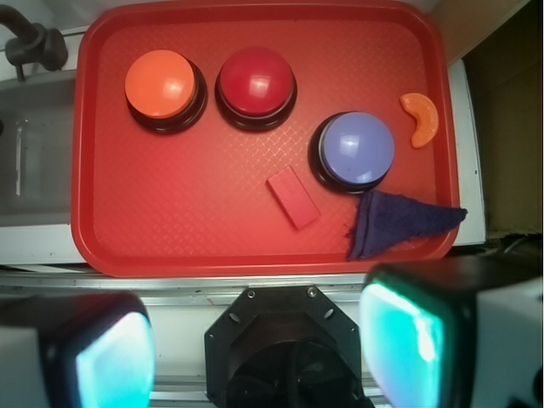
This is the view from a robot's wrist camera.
3D distance between the point at (116, 94) and the point at (385, 178) - 31 cm
the point at (478, 236) z-depth - 30 cm
the point at (385, 178) camera range - 30 cm
the point at (116, 94) depth estimate - 31 cm
the point at (205, 134) distance from viewpoint - 31 cm
